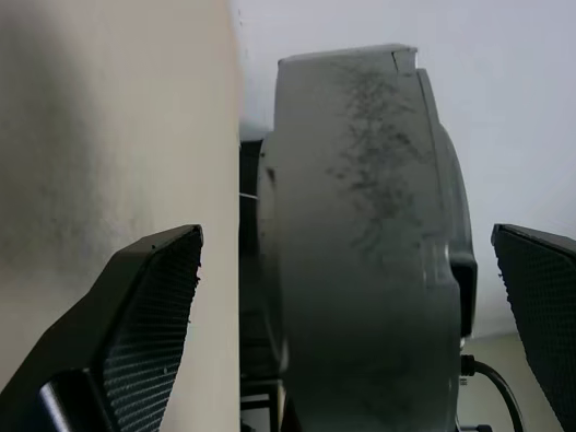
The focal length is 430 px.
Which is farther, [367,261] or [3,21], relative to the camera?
[3,21]

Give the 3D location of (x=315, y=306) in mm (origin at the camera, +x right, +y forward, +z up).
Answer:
(5, 75, -16)

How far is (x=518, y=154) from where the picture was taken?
829 millimetres

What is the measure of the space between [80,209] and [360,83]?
0.457 ft

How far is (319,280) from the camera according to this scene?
7.5cm

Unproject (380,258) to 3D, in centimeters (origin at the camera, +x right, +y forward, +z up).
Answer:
(1.6, 7.4, -0.7)

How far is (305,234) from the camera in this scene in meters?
0.08

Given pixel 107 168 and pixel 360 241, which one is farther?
pixel 107 168

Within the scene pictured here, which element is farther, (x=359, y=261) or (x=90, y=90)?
(x=90, y=90)

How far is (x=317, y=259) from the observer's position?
0.08 metres

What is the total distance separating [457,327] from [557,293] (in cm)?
2.2

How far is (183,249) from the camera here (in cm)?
9.6

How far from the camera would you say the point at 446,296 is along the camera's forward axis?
7.1cm

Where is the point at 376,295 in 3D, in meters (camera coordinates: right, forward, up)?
(0.015, 0.073, -0.014)

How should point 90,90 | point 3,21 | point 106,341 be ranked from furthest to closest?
point 90,90 > point 3,21 > point 106,341

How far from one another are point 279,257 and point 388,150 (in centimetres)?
2.9

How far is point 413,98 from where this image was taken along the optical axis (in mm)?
88

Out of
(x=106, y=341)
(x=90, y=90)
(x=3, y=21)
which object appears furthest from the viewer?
(x=90, y=90)

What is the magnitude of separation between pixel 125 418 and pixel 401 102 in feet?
0.25

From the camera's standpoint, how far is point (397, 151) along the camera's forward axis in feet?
0.27

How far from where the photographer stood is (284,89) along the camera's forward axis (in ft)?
0.33
